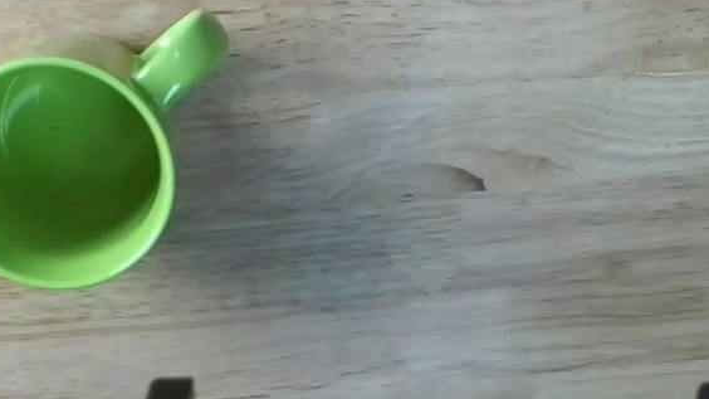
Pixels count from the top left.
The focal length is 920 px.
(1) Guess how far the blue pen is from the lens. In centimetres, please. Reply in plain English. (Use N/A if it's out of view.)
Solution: N/A
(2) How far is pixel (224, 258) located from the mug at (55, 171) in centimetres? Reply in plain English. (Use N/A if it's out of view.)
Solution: I'd say 8.9 centimetres.
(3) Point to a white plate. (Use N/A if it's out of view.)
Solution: N/A
